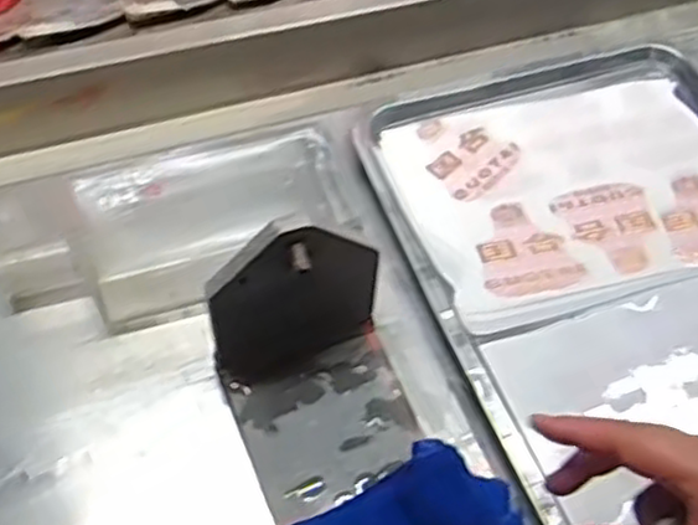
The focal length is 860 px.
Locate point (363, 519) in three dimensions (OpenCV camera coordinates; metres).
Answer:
(0.008, 0.133, 0.436)

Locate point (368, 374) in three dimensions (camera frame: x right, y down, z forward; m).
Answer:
(0.012, 0.068, 0.518)

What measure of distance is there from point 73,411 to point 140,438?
4.5 centimetres

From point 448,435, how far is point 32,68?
376mm

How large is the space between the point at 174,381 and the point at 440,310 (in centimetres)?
17.1

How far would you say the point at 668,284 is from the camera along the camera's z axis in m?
0.577

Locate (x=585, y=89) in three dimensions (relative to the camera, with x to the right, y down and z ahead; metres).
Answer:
(0.184, -0.132, 0.683)

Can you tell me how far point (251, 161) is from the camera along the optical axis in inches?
21.44

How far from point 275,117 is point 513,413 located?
0.297 metres

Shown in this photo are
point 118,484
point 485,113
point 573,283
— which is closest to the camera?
point 118,484

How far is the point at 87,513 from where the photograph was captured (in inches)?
18.57

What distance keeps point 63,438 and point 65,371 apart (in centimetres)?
4.4

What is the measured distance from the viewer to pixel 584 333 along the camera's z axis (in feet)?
1.806

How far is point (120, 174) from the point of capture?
21.94 inches

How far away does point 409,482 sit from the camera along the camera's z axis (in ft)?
1.467

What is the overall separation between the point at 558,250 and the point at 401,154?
5.06 inches

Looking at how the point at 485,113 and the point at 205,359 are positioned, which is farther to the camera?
the point at 485,113

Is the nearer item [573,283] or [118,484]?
[118,484]

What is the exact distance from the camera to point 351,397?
0.508m

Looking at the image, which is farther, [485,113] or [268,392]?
[485,113]

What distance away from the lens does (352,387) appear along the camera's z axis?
51.2cm

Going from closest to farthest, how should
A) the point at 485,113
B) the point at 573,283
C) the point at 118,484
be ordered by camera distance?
the point at 118,484 → the point at 573,283 → the point at 485,113

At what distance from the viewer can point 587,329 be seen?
55.2 cm
